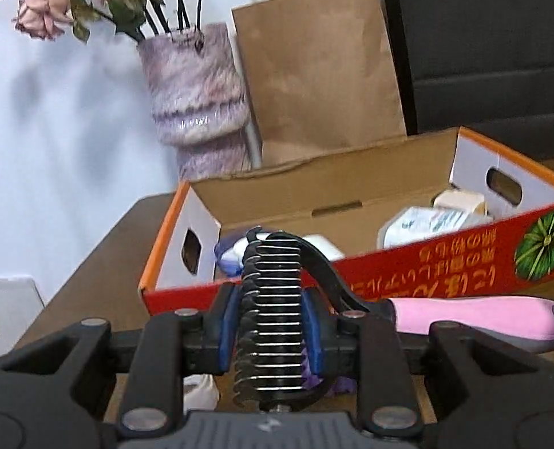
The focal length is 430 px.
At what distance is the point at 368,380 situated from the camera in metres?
0.075

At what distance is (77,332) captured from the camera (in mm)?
88

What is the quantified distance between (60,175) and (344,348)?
0.755m

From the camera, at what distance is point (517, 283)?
28.7cm

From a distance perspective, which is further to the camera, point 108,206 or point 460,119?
point 108,206

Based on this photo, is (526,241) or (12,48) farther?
(12,48)

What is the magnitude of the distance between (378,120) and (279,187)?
0.178 m

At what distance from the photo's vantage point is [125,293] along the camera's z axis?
41.0 centimetres

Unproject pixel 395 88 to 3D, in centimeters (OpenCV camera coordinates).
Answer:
(15.9, -18.0, 53.6)

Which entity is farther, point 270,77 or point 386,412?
point 270,77

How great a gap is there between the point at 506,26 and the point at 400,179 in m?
0.251

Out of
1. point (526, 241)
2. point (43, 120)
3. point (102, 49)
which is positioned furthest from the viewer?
point (43, 120)

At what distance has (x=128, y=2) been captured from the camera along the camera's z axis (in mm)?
474

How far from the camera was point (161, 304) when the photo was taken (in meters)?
0.267

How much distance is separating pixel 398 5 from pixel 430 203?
0.820 feet

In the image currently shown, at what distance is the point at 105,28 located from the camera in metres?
0.595

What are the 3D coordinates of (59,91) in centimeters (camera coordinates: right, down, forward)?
(-37.8, -22.5, 64.7)

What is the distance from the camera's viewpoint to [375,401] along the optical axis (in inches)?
2.63

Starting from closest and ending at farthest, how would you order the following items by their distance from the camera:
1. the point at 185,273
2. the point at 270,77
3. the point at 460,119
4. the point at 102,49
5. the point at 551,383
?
the point at 551,383
the point at 185,273
the point at 460,119
the point at 270,77
the point at 102,49

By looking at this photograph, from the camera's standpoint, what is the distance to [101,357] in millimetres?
86

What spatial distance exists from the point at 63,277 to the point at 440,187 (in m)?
0.744

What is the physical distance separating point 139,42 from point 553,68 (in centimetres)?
55.7

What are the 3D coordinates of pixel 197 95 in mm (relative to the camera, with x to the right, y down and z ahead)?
(-99, -159, 508)
